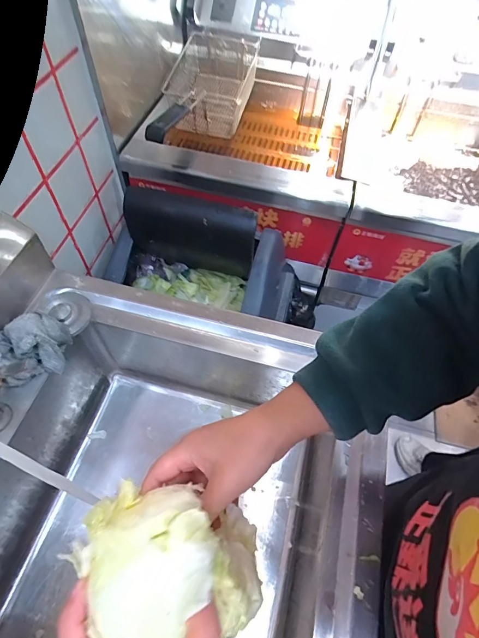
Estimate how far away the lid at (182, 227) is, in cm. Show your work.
Endpoints: (124, 217), (254, 247)
Physical size ~ 26.5 cm
Size in the image = sqrt((254 - 124)**2 + (247 - 217)**2) = 133 px
Focal length ~ 370 px
Depth = focal length * physical size / size in the image = 370 * 26.5 / 133 = 73.7 cm
